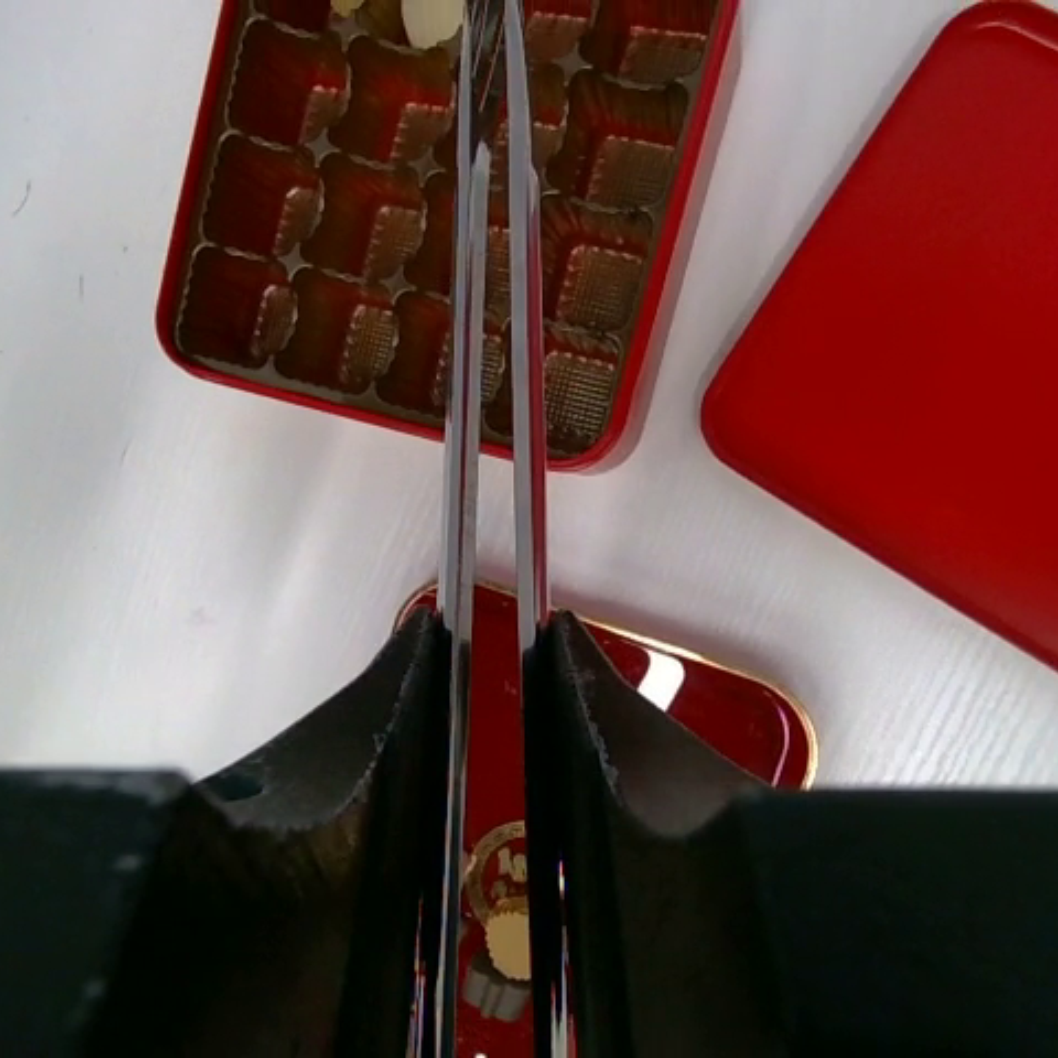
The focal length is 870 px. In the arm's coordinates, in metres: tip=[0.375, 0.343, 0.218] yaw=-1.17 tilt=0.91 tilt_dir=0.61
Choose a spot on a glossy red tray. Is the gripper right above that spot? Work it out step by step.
Glossy red tray: pixel (970, 375)
Where the gripper would land: (635, 580)
Gap right in the image ≈ 0.121 m
Gap up in the image ≈ 0.075 m
Image right, in the arm's axes = (cos(yaw), sin(yaw)) = (cos(-1.17), sin(-1.17)) = (0.390, -0.921)
Image up, in the arm's axes = (-sin(yaw), cos(yaw)) = (0.921, 0.390)
Move = gap right × image right + gap up × image up = 0.121 × (0.390, -0.921) + 0.075 × (0.921, 0.390) = (0.116, -0.082) m
Goal = tip + move = (0.375, 0.343) + (0.116, -0.082) = (0.491, 0.261) m
Length of the move = √(0.116² + (-0.082)²) = 0.142 m
Lined up (within 0.02 m)? 0.142 ≥ 0.02, so no
